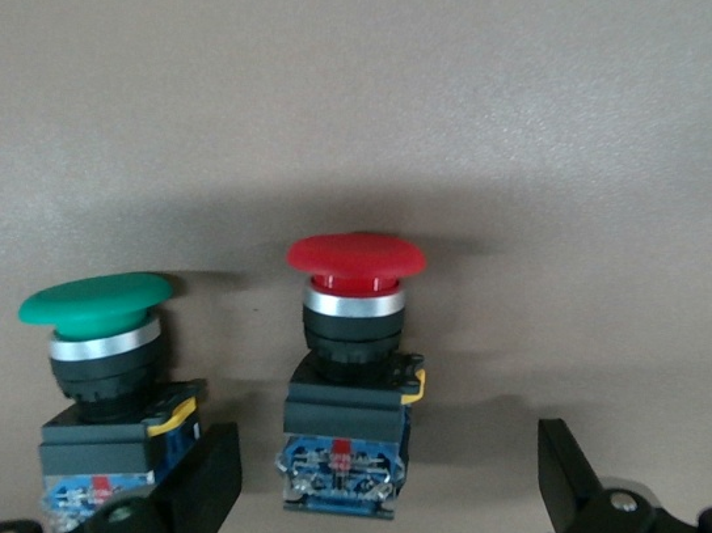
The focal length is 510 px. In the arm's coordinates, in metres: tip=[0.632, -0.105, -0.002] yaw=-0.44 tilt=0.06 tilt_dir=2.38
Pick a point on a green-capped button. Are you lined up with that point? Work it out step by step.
Green-capped button: pixel (97, 308)
Going straight down, the gripper lands at: (389, 430)
Error right in the image ≈ -0.081 m
Error up in the image ≈ 0.045 m
Image right, in the arm's axes = (cos(yaw), sin(yaw)) = (cos(-0.44), sin(-0.44)) = (0.905, -0.426)
Image up, in the arm's axes = (-sin(yaw), cos(yaw)) = (0.426, 0.905)
Move = error right × image right + error up × image up = -0.081 × (0.905, -0.426) + 0.045 × (0.426, 0.905) = (-0.054, 0.075) m
Target = tip + move = (0.632, -0.105) + (-0.054, 0.075) = (0.578, -0.030) m
Distance to move = √((-0.054)² + 0.075²) = 0.092 m
Lined up (within 0.02 m)? 0.092 ≥ 0.02, so no
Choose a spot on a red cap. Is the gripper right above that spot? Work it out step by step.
Red cap: pixel (348, 263)
Going straight down, the gripper lands at: (389, 430)
Error right in the image ≈ -0.008 m
Error up in the image ≈ 0.057 m
Image right, in the arm's axes = (cos(yaw), sin(yaw)) = (cos(-0.44), sin(-0.44)) = (0.905, -0.426)
Image up, in the arm's axes = (-sin(yaw), cos(yaw)) = (0.426, 0.905)
Move = error right × image right + error up × image up = -0.008 × (0.905, -0.426) + 0.057 × (0.426, 0.905) = (0.017, 0.055) m
Target = tip + move = (0.632, -0.105) + (0.017, 0.055) = (0.649, -0.050) m
Distance to move = √(0.017² + 0.055²) = 0.058 m
Lined up (within 0.02 m)? 0.058 ≥ 0.02, so no
